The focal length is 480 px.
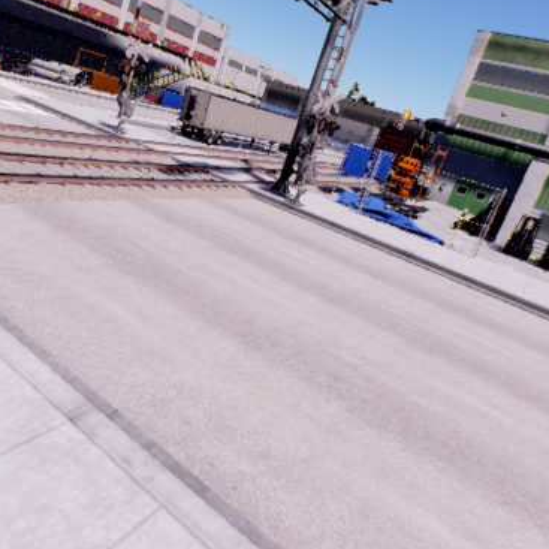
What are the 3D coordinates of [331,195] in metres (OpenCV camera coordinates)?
(3.07, -4.64, 27.65)

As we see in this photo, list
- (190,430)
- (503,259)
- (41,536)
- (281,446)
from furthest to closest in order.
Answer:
(503,259) > (281,446) > (190,430) > (41,536)

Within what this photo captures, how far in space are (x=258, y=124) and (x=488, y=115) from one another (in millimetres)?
19771

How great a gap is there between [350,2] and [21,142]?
47.0 ft

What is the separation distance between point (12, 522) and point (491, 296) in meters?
16.4

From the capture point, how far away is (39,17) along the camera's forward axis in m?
47.8

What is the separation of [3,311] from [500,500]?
270 inches

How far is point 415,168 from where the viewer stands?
38.8 meters

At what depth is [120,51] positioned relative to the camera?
5827 centimetres

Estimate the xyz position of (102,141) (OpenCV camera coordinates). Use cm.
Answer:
(-810, -628, 2099)

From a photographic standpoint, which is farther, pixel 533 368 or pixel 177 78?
pixel 177 78

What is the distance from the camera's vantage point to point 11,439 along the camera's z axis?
4.22 metres

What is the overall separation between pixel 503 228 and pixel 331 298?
21.5m

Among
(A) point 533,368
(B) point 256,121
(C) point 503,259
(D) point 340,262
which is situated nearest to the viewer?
(A) point 533,368

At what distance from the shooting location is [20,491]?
3824mm

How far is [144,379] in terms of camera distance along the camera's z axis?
20.4ft

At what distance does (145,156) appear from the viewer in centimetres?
2102

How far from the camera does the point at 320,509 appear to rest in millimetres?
5398

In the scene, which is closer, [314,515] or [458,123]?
[314,515]

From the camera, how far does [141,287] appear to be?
8.60 m

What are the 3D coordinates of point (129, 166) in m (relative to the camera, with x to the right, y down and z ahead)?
(-5.58, -4.15, 17.35)

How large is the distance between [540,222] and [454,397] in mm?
21303
